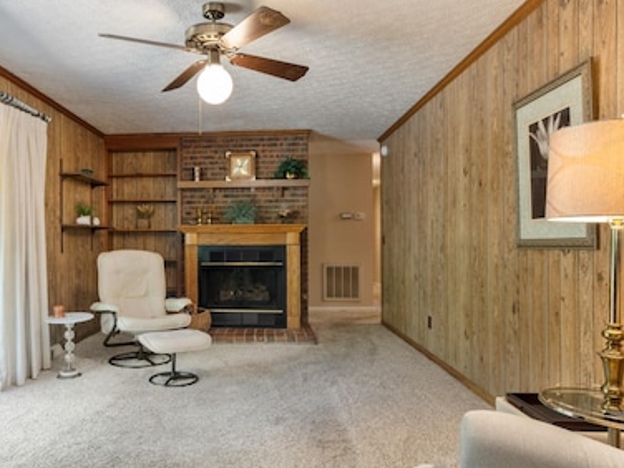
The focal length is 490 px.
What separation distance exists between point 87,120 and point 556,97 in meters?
4.36

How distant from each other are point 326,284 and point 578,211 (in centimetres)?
610

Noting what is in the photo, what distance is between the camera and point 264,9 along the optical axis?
2.25 metres

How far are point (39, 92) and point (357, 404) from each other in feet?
11.9

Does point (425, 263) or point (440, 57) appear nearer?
point (440, 57)

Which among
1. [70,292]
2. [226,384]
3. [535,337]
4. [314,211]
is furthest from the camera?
[314,211]

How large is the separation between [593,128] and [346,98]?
326 centimetres

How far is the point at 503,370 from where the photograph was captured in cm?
324

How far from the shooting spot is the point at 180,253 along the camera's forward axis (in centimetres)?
586

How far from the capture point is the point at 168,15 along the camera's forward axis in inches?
108

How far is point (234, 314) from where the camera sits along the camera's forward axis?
5.65 metres

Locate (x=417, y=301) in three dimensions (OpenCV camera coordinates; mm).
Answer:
(999, 677, 5025)

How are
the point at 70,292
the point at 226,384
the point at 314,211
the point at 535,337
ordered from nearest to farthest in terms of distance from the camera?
1. the point at 535,337
2. the point at 226,384
3. the point at 70,292
4. the point at 314,211

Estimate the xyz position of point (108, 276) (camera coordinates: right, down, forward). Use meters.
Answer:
(-1.87, 0.39, 4.21)

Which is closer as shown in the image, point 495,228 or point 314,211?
point 495,228

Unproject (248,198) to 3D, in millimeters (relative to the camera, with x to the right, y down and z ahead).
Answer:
(-816, -432, 5969)

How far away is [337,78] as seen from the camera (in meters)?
4.04

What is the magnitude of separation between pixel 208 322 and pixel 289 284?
1.09m

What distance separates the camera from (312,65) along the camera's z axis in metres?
3.70

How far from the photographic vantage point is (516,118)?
306 cm

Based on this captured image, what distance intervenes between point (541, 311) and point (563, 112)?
103 cm

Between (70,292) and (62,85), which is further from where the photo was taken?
(70,292)

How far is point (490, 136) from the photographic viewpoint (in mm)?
3442
